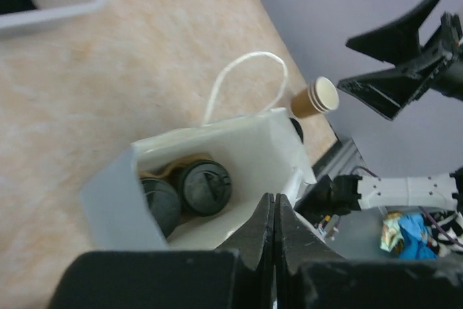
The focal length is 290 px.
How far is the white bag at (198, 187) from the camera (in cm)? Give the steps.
True span ≈ 33.7 cm
Edge pixels: (88, 221), (306, 155)
Span in the image = √((306 - 88)² + (221 - 155)²) = 228 px
Depth = focal length × true span / span in the image = 290 × 33.7 / 228 = 42.9 cm
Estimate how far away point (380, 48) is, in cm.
40.6
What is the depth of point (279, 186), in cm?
42.1
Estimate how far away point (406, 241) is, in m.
0.97
